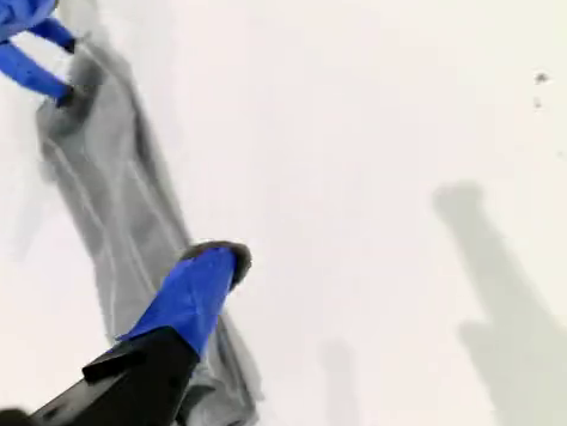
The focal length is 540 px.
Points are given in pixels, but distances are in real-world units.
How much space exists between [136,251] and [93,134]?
0.391 ft

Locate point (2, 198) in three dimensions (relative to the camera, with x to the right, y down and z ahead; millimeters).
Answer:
(-307, -16, 587)

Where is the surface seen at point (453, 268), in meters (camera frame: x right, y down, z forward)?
(0.069, 0.022, 0.220)

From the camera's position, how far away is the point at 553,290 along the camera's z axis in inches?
7.68

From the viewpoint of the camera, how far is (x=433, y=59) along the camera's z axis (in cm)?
22.6

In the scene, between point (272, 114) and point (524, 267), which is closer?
point (524, 267)

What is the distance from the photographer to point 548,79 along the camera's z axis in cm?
19.5

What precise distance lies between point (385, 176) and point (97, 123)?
0.927 ft

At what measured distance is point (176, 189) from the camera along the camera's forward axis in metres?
0.357

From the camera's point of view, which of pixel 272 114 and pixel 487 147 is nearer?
pixel 487 147

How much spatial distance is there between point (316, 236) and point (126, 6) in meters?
0.254

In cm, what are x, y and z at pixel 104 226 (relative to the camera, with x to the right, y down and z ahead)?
(-14.1, 1.1, 42.3)

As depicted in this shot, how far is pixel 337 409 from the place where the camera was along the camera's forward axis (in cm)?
26.1

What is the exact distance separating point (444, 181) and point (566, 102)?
0.052m

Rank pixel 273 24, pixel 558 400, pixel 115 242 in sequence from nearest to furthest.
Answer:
pixel 558 400
pixel 273 24
pixel 115 242

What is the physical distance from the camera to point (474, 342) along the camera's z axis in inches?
8.47

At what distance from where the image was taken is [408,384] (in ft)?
0.771

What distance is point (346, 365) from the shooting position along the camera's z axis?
25.7cm

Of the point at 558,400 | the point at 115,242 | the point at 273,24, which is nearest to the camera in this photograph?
the point at 558,400

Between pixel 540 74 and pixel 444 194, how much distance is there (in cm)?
5.6

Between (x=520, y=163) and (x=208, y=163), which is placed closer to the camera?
(x=520, y=163)

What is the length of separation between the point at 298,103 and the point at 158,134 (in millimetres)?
134

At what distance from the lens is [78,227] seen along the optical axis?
17.92 inches
